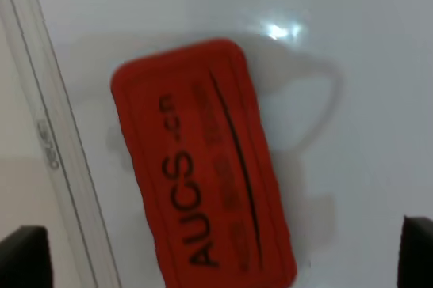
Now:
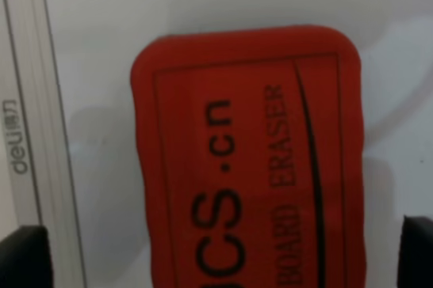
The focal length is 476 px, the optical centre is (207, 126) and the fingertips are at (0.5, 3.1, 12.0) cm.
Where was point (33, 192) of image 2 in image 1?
[65, 181]
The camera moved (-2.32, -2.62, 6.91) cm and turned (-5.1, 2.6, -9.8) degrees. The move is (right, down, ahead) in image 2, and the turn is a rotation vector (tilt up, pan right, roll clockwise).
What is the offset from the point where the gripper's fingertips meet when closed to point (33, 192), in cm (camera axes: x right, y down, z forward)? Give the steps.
Same point in image 1: (65, 181)
Lens distortion: small
Without the rotation = (65, 181) rotated by (5.1, -2.6, 9.8) degrees = (38, 112)
Shift in y = 112 - 192 = -80 px
Pixels from centre = 112 - 126 = -14 px
Depth = (focal length * move down - pixels from centre * move ahead) / shift = (476 * (-2.62) - (-14) * 6.91) / (-80) = (-1247.12 - (-96.74)) / (-80) = -1150.38 / (-80) = 14.4 cm
Right of the camera = (x - centre x) * depth / focal length = (33 - 207) * 14.4 / 476 = -5.3 cm
Down from the camera = (y - centre y) * depth / focal length = (192 - 126) * 14.4 / 476 = 2.0 cm
From the fingertips = (right, down, depth) - fingertips = (-5.3, 2.0, 14.4) - (0.5, 3.1, 12.0) = (-5.8, -1.1, 2.4) cm
Would closing now pinch that exact spot? no
